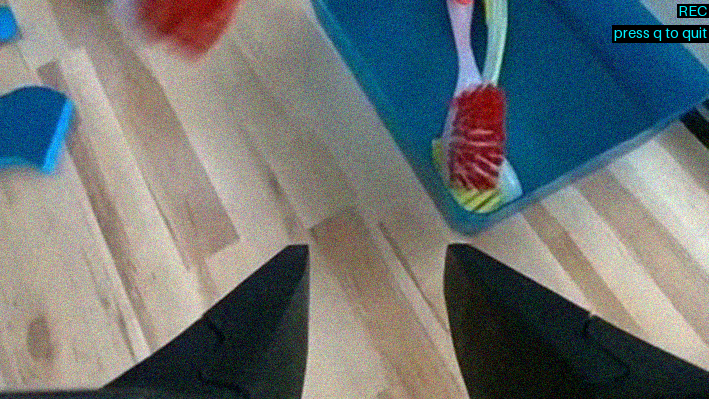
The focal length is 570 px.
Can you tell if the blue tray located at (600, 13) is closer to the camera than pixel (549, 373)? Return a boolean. false
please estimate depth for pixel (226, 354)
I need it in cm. 6.5
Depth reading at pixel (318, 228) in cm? 40.6
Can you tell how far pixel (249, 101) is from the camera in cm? 44.5
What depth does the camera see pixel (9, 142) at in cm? 42.9
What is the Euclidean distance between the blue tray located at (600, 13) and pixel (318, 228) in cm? 25.9
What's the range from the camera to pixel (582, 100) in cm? 42.8
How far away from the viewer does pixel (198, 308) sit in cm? 38.9
